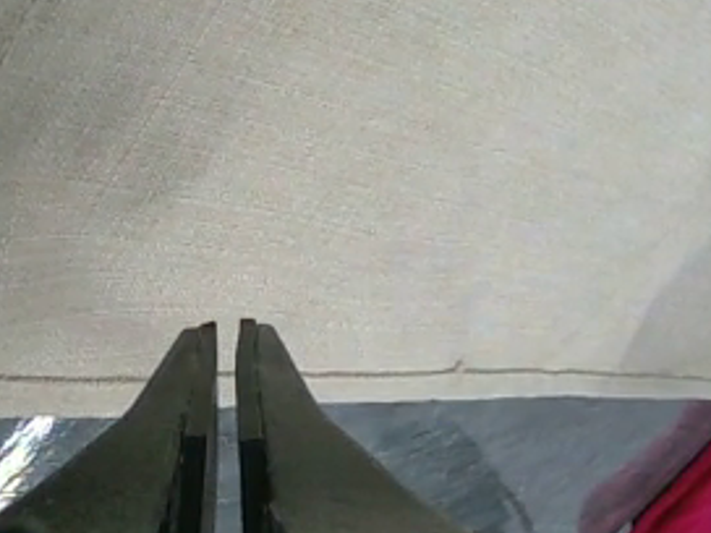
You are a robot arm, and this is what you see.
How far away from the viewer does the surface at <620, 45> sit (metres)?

About 0.23 m.

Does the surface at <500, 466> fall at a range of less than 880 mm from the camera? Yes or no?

Yes.

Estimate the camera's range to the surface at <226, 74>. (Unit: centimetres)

16 cm from the camera.

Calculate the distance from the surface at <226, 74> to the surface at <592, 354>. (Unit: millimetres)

228 mm or so.

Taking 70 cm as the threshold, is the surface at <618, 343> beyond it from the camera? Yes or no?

No.

